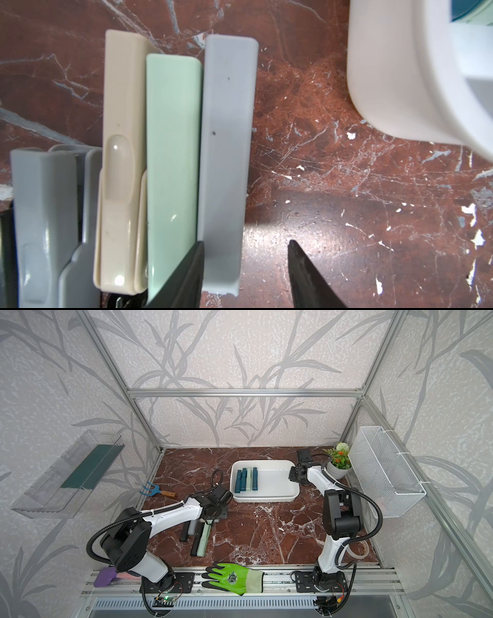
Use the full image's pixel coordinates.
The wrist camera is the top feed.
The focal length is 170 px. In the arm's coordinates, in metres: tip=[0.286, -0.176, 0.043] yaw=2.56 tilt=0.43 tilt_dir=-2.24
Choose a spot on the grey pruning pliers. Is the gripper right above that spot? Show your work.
Grey pruning pliers: pixel (226, 159)
Going straight down, the gripper lands at: (245, 250)
Offset right in the picture ≈ -0.010 m
Offset up in the picture ≈ 0.047 m
Picture right, in the arm's axes = (cos(yaw), sin(yaw)) = (cos(2.56), sin(2.56)) = (-0.836, 0.549)
Picture up, in the arm's axes = (-sin(yaw), cos(yaw)) = (-0.549, -0.836)
Move = offset right × picture right + offset up × picture up = -0.010 × (-0.836, 0.549) + 0.047 × (-0.549, -0.836) = (-0.017, -0.045) m
Target = tip + move = (0.286, -0.176) + (-0.017, -0.045) = (0.269, -0.221) m
Distance to move = √((-0.017)² + (-0.045)²) = 0.048 m
Lined up (within 0.02 m)? 0.048 ≥ 0.02, so no
